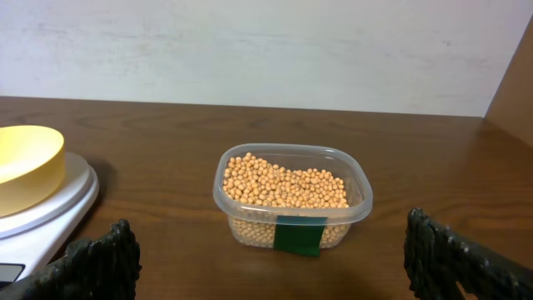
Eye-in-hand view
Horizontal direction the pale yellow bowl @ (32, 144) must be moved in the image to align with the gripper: right.
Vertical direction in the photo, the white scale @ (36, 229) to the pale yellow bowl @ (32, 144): up.
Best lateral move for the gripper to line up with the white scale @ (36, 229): left.
